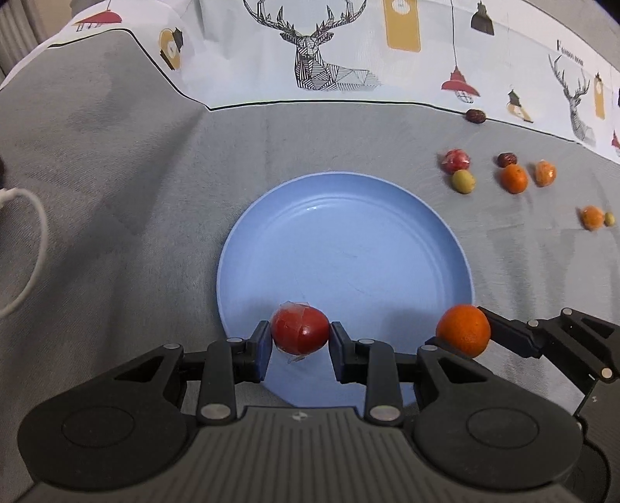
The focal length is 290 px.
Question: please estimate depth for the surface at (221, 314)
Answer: Roughly 184 millimeters

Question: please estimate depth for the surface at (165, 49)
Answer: Roughly 242 millimeters

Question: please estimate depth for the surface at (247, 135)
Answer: Roughly 299 millimeters

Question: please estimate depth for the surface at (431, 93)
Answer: Roughly 359 millimeters

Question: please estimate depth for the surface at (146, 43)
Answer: Roughly 208 millimeters

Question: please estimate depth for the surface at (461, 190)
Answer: Roughly 278 millimeters

